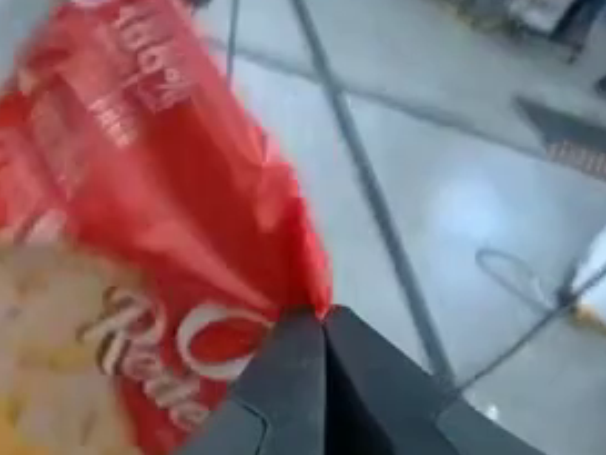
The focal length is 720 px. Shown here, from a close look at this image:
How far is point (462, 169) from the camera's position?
2643 millimetres

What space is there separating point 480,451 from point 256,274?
2.02 inches

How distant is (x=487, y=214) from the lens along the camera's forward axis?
2480 mm

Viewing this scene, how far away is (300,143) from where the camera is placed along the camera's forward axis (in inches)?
89.81

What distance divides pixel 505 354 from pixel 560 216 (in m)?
0.956

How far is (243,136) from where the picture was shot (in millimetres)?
110

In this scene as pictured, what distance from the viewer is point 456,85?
3.170 meters

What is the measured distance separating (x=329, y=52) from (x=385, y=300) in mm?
1281

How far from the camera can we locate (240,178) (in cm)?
10.9

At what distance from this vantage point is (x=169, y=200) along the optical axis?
0.112 metres

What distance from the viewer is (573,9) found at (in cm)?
395.5

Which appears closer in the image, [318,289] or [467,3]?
[318,289]

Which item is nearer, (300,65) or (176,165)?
(176,165)

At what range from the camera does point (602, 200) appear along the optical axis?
301.6cm

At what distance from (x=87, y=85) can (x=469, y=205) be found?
243.3 cm

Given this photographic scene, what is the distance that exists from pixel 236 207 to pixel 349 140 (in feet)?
7.684

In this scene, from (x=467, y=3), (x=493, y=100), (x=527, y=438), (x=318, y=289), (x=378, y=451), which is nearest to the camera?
(x=378, y=451)

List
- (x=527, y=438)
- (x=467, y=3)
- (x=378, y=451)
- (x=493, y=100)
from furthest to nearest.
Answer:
(x=467, y=3) > (x=493, y=100) > (x=527, y=438) > (x=378, y=451)

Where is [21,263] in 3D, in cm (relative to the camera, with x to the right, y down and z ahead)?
(-4.8, 0.6, 11.8)

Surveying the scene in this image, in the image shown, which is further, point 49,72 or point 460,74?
point 460,74

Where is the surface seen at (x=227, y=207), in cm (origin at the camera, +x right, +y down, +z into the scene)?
(-1.2, -0.3, 11.0)

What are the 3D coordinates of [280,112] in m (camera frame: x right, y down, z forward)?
(-0.077, -0.383, 2.361)

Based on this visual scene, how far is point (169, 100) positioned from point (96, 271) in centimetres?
3.0
